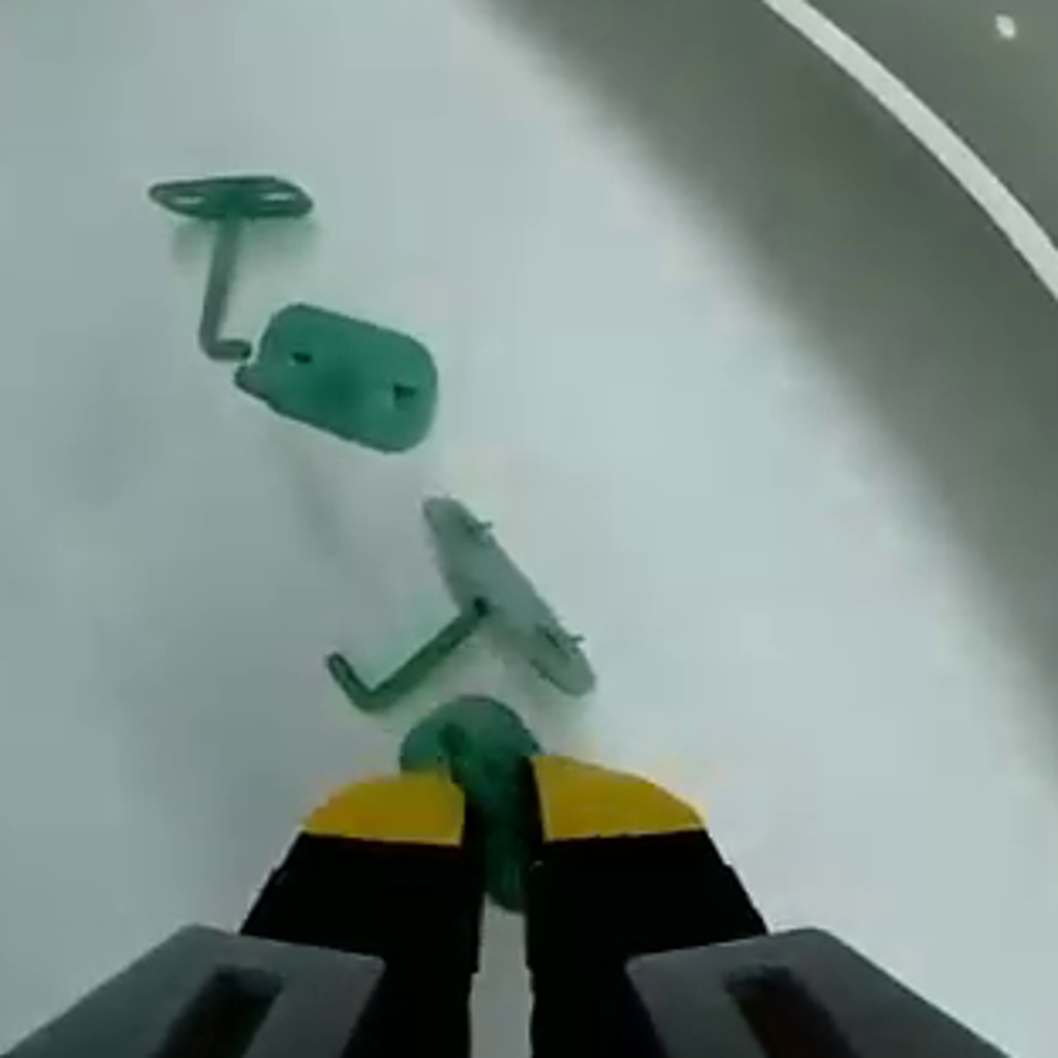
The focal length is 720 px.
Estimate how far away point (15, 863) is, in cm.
12.7
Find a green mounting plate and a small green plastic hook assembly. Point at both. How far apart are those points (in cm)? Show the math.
Green mounting plate: pixel (361, 384), depth ≈ 15.1 cm
Small green plastic hook assembly: pixel (232, 201), depth ≈ 16.9 cm
Gap across the image ≈ 6.3 cm
Depth gap = 16.9 - 15.1 = 1.8 cm
Straight-line distance = sqrt(gap across the image^2 + depth gap^2) = sqrt(6.3^2 + 1.8^2) = 6.6 cm
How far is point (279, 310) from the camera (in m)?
0.157
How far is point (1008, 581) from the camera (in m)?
0.124
